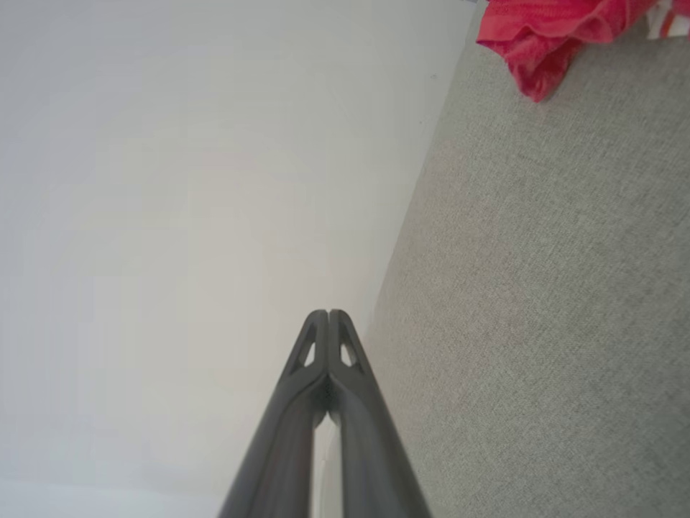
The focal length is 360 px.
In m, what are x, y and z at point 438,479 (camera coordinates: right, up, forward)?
(0.065, -0.154, 0.248)

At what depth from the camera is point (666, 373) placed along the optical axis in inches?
4.94

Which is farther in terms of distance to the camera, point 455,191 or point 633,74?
point 455,191

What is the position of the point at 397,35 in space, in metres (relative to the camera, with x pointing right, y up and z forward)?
(0.075, 0.319, 0.504)

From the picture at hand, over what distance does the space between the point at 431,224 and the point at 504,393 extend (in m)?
0.161

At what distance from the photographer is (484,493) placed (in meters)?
0.203

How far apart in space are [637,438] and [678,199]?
8.8cm

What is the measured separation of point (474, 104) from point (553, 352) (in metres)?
0.200

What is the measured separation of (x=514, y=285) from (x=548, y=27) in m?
0.128

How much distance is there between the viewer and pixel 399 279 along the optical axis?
375mm

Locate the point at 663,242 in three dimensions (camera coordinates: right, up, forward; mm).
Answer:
(116, 6, 132)

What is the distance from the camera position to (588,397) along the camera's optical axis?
0.499 ft

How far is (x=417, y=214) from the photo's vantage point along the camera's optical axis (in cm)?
36.2

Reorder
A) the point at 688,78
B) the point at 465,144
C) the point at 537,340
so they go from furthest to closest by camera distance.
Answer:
the point at 465,144 → the point at 537,340 → the point at 688,78

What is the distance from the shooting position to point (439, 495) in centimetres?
24.4

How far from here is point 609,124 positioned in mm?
159

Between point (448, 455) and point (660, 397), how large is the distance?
0.478 ft

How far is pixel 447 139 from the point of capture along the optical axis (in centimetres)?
32.3

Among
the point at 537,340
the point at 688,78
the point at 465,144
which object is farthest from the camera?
the point at 465,144

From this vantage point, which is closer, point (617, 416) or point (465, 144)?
point (617, 416)

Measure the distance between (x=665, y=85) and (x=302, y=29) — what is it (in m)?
0.445

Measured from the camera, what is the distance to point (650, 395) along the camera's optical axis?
0.130 meters
